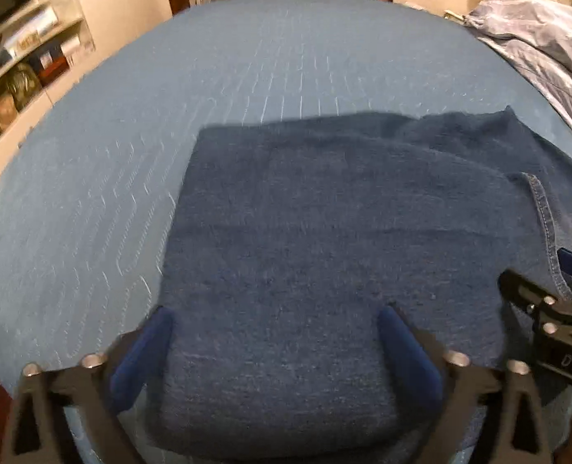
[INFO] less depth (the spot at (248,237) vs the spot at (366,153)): The spot at (248,237).
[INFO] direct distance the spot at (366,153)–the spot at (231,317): 113mm.
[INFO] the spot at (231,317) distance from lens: 95mm.
